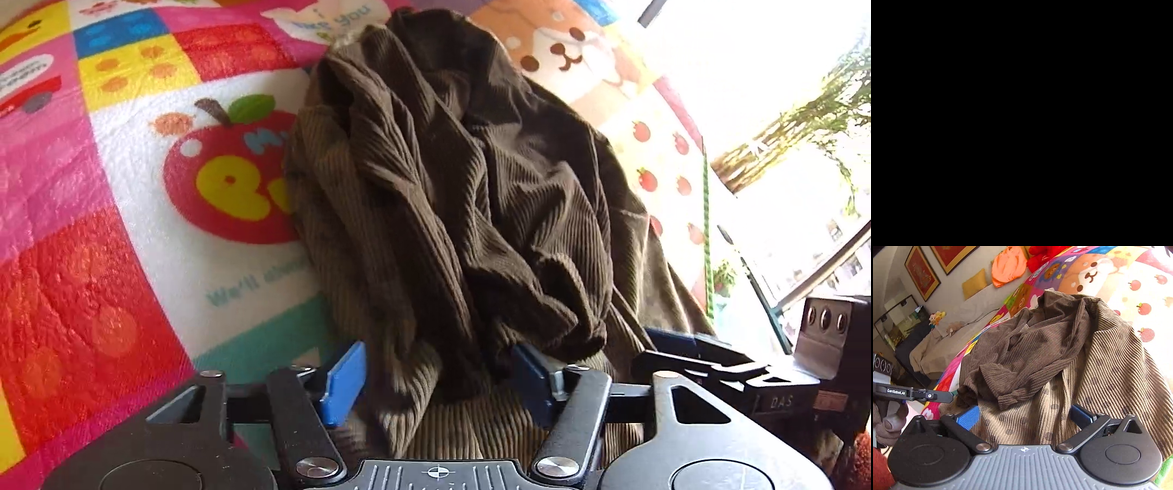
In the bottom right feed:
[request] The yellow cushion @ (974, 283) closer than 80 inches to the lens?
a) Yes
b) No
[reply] a
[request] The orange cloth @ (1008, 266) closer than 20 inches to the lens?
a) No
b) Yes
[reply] a
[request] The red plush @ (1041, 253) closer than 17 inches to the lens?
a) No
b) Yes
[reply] a
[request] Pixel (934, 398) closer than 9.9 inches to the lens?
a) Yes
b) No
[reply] a
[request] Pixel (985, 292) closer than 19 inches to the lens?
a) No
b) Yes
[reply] a
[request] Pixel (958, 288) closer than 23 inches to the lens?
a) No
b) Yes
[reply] a
